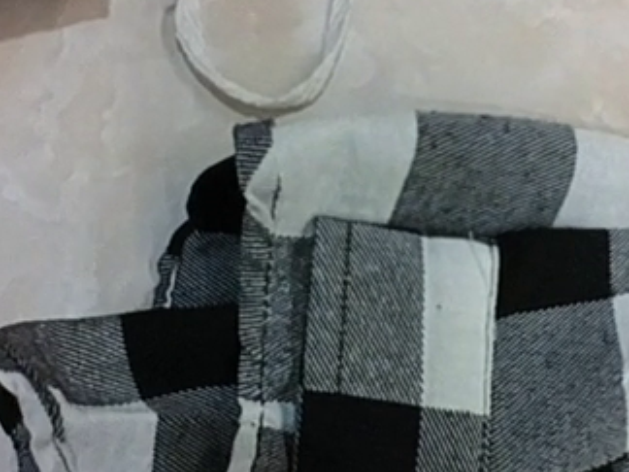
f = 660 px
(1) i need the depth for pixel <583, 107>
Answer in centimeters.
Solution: Approximately 17.5 cm.
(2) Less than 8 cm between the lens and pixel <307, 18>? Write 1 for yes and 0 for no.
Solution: 0
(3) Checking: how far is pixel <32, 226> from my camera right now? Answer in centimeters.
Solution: Approximately 16.4 cm.
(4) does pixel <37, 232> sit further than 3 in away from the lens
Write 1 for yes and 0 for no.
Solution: 1
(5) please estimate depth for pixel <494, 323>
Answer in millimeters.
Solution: Approximately 144 mm.
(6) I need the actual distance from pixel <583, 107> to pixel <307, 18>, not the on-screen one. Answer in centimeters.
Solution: Approximately 8.2 cm.
